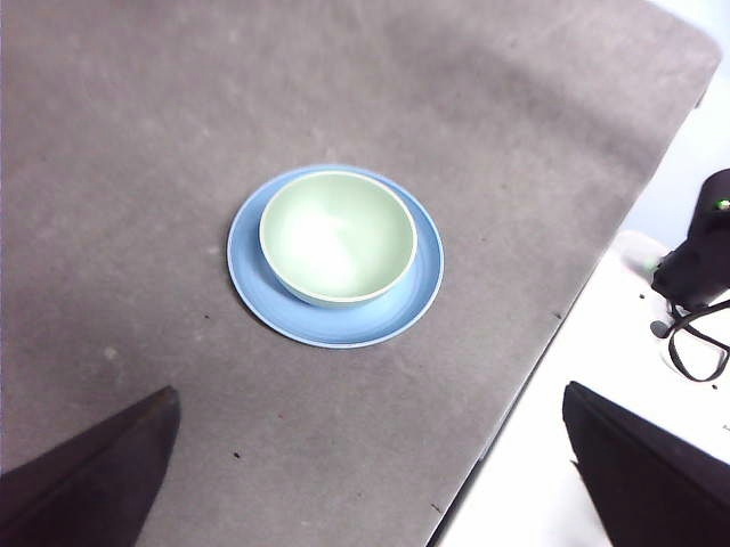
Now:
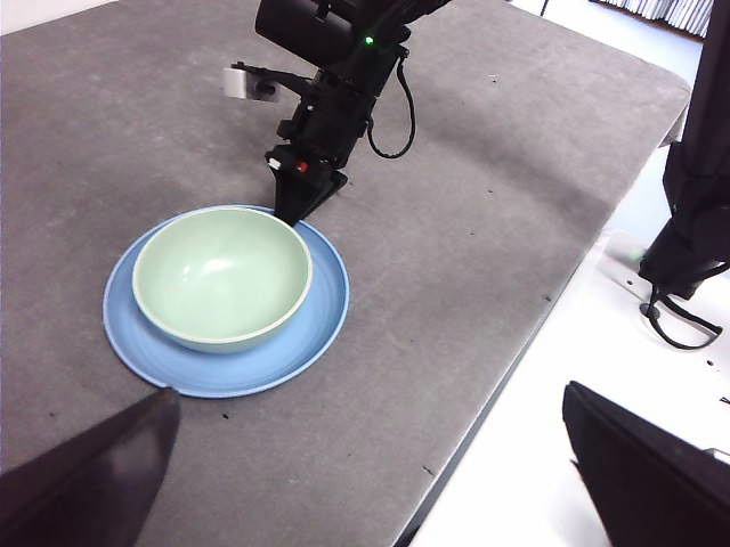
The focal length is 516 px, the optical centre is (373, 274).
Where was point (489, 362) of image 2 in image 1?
[498, 390]
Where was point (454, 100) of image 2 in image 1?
[469, 71]
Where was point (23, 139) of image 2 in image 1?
[3, 128]
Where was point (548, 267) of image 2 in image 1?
[560, 278]
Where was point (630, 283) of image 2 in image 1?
[642, 297]
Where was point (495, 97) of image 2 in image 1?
[513, 66]
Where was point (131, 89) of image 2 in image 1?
[116, 59]
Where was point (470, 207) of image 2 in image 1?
[483, 208]
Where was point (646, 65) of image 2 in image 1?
[676, 22]
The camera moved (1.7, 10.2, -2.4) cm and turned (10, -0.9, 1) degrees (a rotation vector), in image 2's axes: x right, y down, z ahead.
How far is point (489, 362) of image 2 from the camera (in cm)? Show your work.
In image 1: (498, 390)
Lens distortion: small
With the camera's turn undone = (498, 390) rotated by (-10, 0.9, -1) degrees = (517, 488)
Parallax in y = 488 - 362 = 126 px
Pixels from centre = 488 - 274 = 214 px
Depth = (focal length * move down - pixels from centre * move ahead) / parallax = (516 * 10.2 - 214 * (-2.4)) / 126 = (5263.2 - (-513.6)) / 126 = 5776.8 / 126 = 45.8 cm
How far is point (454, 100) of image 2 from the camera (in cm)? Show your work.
In image 1: (469, 71)
Lens distortion: small
With the camera's turn undone = (469, 71) rotated by (-10, 0.9, -1) degrees = (470, 167)
Parallax in y = 167 - 100 = 67 px
Pixels from centre = 167 - 274 = -107 px
Depth = (focal length * move down - pixels from centre * move ahead) / parallax = (516 * 10.2 - (-107) * (-2.4)) / 67 = (5263.2 - 256.8) / 67 = 5006.4 / 67 = 74.7 cm
